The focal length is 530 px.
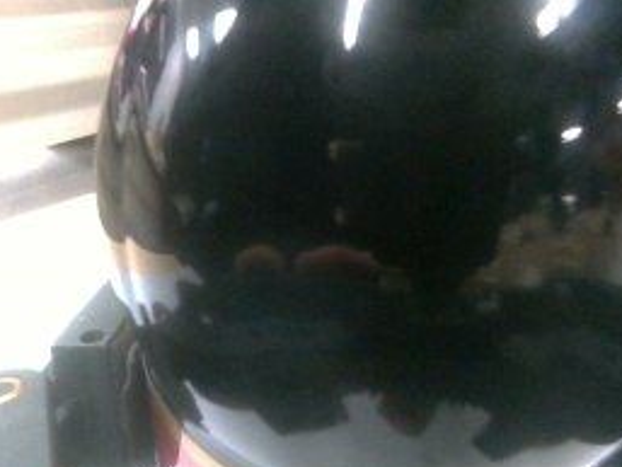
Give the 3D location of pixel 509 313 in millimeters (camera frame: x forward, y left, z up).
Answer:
(47, -18, -7)

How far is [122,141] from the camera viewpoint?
57mm

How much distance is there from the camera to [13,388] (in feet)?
0.223

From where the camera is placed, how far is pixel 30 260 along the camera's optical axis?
12.78 inches

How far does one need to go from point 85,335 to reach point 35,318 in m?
0.209

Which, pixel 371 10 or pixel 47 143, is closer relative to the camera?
pixel 371 10

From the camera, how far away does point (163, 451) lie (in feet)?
0.266

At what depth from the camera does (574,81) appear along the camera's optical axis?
4.2 cm

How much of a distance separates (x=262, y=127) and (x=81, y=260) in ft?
0.929

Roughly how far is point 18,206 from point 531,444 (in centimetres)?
167.9

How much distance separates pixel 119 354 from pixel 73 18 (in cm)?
144.5

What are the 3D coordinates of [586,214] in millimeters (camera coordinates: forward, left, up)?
(45, -23, 2)

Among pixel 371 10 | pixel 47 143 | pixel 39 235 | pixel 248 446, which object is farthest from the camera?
pixel 47 143

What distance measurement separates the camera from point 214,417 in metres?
0.062

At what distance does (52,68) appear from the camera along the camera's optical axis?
1320mm

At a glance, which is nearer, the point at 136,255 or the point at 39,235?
the point at 136,255

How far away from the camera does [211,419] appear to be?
6.3 cm

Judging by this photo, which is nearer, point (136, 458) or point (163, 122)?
point (163, 122)

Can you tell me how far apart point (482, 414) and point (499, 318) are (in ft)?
0.037

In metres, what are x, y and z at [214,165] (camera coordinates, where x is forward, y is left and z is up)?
(0.049, 0.009, 0.006)

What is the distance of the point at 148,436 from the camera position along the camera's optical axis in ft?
0.270

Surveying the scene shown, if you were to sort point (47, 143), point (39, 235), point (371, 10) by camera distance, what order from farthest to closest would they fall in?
point (47, 143) > point (39, 235) > point (371, 10)
